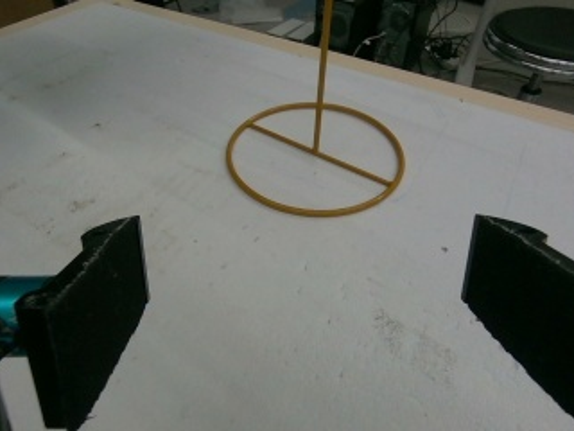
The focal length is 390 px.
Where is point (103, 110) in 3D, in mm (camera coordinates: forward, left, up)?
(401, 195, 111)

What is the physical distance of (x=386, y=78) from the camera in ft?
1.499

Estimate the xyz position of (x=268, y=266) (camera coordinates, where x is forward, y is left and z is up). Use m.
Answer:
(0.268, 0.013, -0.035)

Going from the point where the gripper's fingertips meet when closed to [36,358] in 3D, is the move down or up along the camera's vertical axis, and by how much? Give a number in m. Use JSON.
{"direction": "down", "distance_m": 0.017}

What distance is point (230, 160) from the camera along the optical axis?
0.340 meters

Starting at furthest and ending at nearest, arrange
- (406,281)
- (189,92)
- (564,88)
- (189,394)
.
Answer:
1. (564,88)
2. (189,92)
3. (406,281)
4. (189,394)

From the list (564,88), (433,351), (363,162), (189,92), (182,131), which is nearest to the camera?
(433,351)

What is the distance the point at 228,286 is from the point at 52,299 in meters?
0.198

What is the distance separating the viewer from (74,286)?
2.56 inches

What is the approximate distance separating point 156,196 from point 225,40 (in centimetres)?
31.1

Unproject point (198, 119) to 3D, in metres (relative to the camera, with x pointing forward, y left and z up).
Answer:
(0.391, 0.090, 0.097)

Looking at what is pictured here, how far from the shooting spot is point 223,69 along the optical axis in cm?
46.7

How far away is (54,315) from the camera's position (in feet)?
0.195

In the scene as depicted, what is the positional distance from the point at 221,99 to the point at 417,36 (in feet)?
4.952

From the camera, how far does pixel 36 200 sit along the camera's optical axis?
0.306 m

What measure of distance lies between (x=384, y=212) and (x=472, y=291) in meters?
0.210

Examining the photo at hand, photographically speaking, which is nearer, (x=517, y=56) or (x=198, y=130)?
(x=198, y=130)

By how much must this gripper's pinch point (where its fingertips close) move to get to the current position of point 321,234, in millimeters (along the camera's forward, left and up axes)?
(177, -23, -7)

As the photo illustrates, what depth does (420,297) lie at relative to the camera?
0.838 feet

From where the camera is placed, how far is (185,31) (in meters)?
0.546

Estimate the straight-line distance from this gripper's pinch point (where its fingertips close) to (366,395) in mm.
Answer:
140

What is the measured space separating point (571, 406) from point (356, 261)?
0.661 feet

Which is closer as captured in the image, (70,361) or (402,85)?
(70,361)

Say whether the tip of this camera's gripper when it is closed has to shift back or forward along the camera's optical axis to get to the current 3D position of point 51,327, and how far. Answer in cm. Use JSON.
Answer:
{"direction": "back", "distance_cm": 5.4}

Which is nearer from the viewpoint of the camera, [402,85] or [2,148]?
[2,148]

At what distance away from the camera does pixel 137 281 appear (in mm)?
89

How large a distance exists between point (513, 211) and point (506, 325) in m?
0.258
